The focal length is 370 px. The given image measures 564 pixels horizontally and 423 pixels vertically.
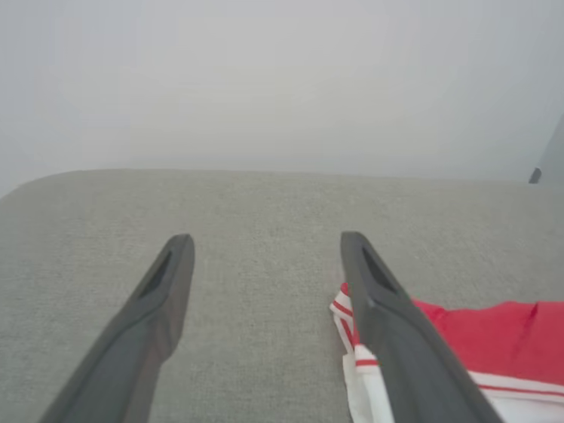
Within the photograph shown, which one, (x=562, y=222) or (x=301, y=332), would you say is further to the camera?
(x=562, y=222)

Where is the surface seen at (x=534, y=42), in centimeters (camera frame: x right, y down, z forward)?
(41.9, -27.9, 59.5)

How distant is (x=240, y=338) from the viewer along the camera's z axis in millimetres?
274

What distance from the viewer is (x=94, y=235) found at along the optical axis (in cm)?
36.2

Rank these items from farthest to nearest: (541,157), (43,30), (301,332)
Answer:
(541,157) → (43,30) → (301,332)

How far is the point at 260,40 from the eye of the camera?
22.73 inches

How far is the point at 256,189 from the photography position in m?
0.438

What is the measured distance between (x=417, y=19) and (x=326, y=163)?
0.290 m

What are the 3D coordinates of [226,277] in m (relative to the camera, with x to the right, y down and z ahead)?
(-0.046, 0.055, 0.319)

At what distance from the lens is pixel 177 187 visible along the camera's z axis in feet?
1.449

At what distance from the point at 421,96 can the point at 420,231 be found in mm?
364

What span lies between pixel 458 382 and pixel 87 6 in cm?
66.9

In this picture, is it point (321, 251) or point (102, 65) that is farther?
point (102, 65)

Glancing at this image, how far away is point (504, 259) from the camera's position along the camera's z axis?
0.353 meters

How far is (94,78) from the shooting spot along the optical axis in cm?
60.5

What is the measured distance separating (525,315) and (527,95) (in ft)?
1.796

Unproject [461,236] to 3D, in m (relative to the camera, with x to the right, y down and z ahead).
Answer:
(0.179, 0.025, 0.379)

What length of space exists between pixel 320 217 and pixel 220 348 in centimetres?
17.6

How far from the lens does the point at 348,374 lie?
0.256m

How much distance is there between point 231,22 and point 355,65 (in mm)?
215

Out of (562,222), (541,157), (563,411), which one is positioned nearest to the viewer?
(563,411)

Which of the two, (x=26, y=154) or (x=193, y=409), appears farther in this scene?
(x=26, y=154)

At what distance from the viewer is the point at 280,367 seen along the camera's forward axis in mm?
259
